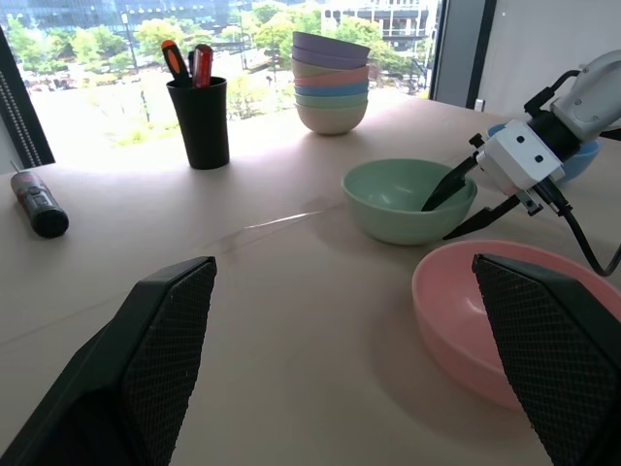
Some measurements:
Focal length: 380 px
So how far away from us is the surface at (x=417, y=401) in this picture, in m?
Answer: I'd say 0.234 metres.
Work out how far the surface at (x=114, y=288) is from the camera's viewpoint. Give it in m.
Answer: It's 0.338 metres away.
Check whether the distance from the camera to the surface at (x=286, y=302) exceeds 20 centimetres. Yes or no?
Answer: Yes
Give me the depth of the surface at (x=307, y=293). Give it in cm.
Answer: Somewhere near 32.3 centimetres.
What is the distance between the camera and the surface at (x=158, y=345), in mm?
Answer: 68 millimetres.
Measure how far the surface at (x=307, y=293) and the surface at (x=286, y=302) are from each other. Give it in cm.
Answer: ~2.0 centimetres
